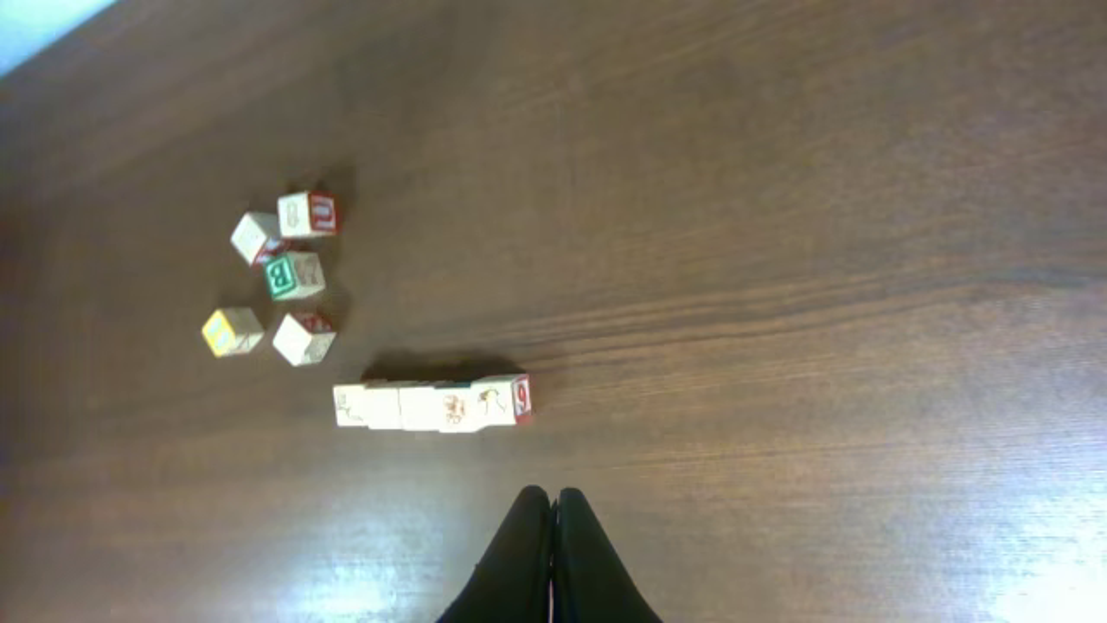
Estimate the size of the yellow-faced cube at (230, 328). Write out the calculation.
Physical span ≈ 4.1 cm
Endpoints: (220, 310), (245, 352)
Span in the image = √((245 - 220)² + (352 - 310)²) = 49 px
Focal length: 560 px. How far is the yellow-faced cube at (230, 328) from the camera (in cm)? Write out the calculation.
Distance = focal length · physical span / span in the image = 560 · 4.1 / 49 = 46.9 cm
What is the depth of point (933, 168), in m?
0.30
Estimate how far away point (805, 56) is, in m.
0.32
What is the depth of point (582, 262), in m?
0.38
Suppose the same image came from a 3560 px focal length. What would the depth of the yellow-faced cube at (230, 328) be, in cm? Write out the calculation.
Distance = focal length · physical span / span in the image = 3560 · 4.1 / 49 = 297.9 cm
